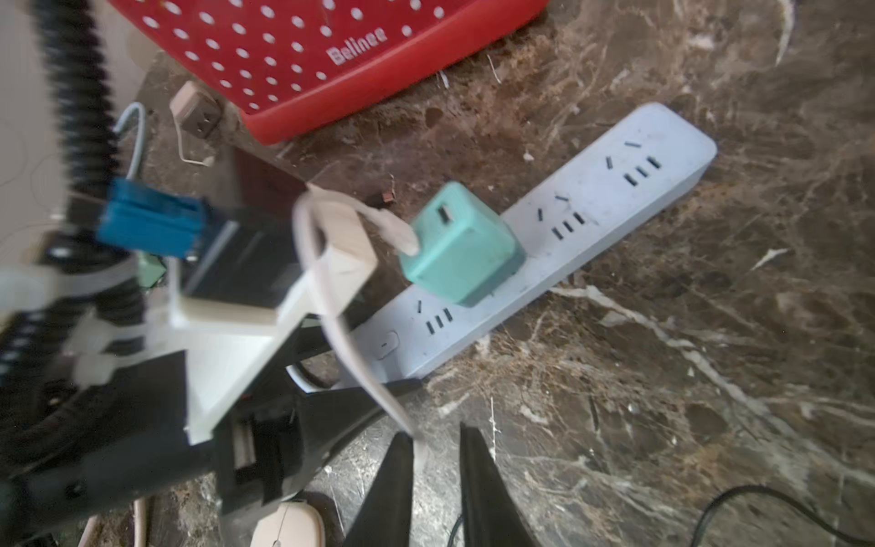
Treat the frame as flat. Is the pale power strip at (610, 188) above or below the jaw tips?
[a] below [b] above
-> b
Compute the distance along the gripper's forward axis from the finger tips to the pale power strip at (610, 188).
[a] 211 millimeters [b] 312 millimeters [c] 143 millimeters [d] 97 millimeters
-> d
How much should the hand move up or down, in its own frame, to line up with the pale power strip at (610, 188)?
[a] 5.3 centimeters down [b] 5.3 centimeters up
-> b
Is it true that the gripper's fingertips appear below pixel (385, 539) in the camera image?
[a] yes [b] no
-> b
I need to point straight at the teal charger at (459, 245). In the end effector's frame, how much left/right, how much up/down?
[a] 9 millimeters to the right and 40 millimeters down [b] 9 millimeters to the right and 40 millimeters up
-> b
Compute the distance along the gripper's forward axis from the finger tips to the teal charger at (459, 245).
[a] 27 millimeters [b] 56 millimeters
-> b
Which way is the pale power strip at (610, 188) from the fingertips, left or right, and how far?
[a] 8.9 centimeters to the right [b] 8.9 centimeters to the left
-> a
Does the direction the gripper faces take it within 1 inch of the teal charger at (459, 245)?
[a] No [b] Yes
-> a
